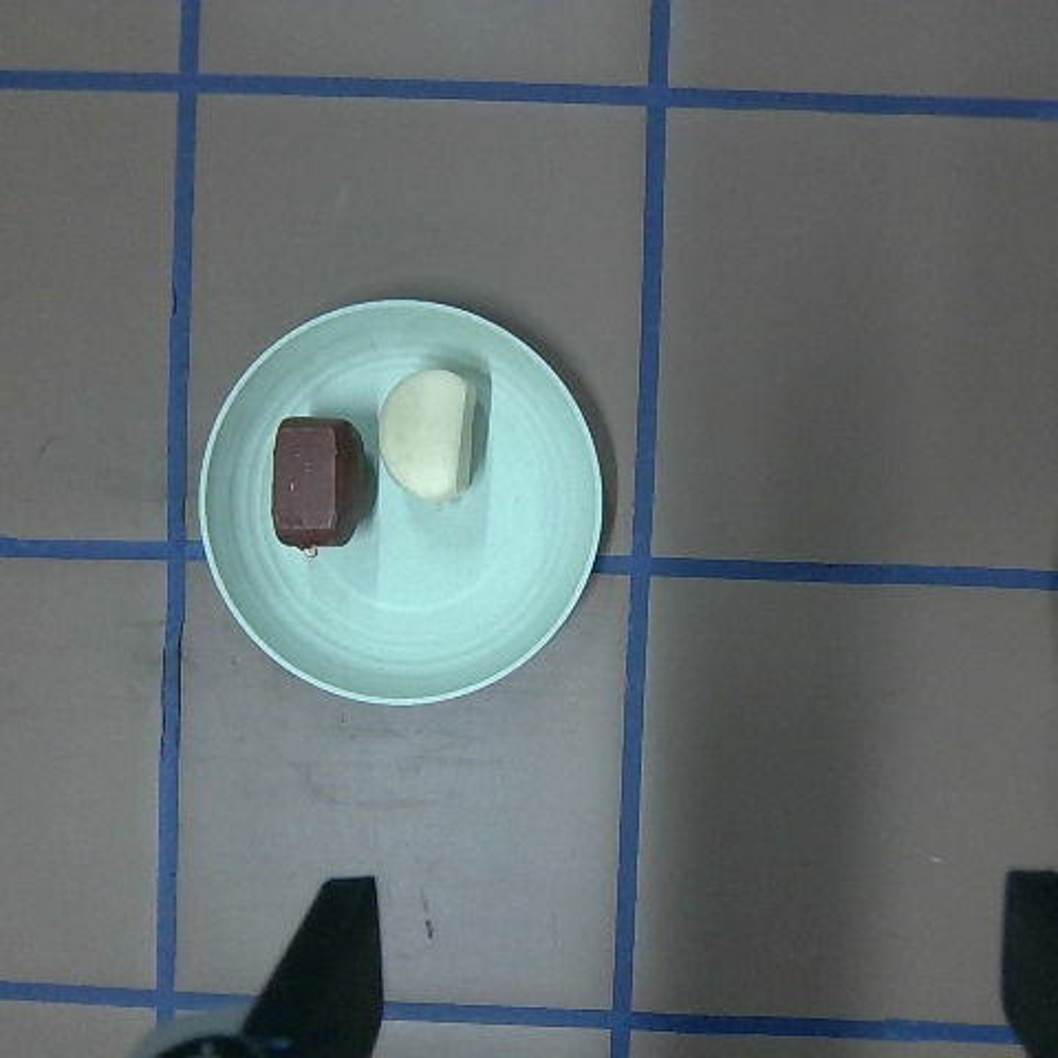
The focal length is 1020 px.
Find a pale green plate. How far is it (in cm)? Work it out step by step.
Location: (446, 594)
Edges: (401, 303), (401, 704)
Size in pixels = 704 − 303 = 401 px
Actual size ≈ 19.9 cm
Distance = focal length × actual size ÷ size in pixels = 1020 × 19.9 ÷ 401 = 50.6 cm
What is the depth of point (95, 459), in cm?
53.2
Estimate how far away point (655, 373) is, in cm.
52.7
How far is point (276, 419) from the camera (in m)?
0.52
